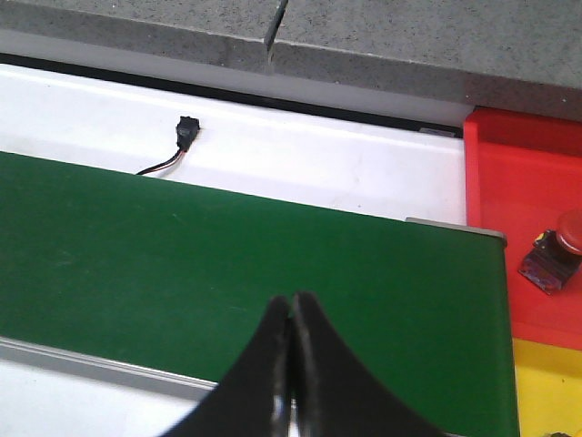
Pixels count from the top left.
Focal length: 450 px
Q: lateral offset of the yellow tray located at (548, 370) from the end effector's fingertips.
right 202 mm
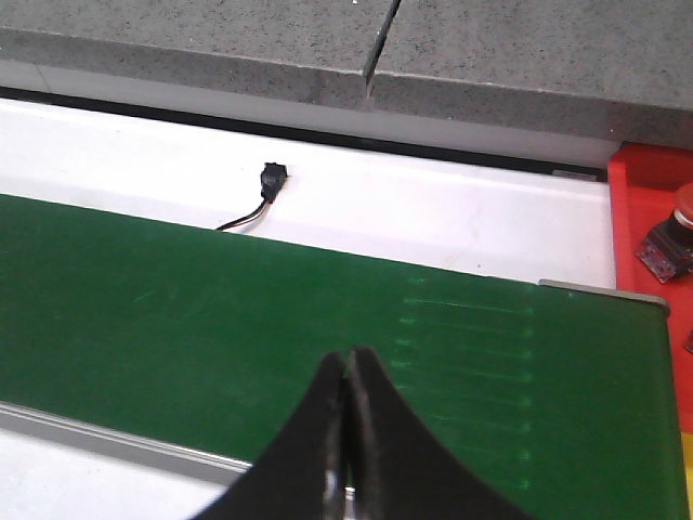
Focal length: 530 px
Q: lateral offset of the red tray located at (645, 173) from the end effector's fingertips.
right 255 mm
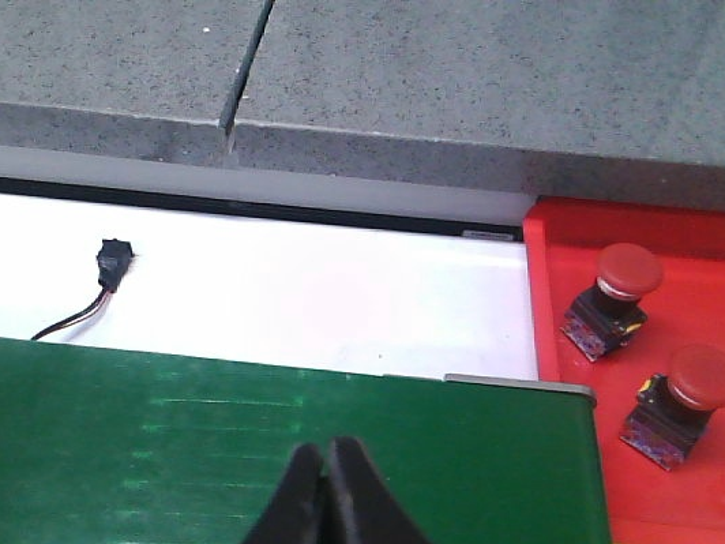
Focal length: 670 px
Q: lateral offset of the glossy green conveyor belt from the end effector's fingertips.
left 120 mm
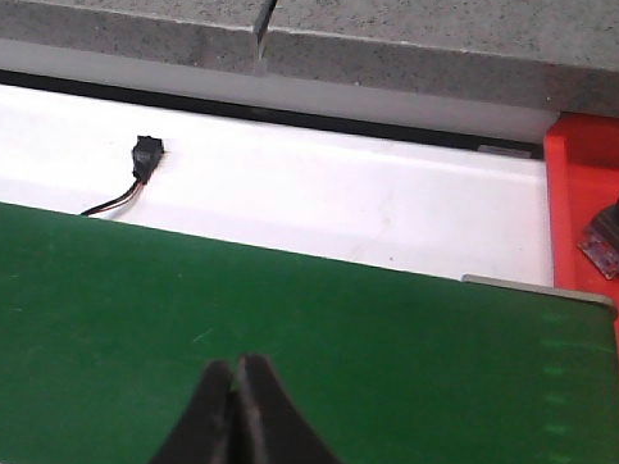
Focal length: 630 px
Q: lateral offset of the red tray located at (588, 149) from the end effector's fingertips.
right 255 mm
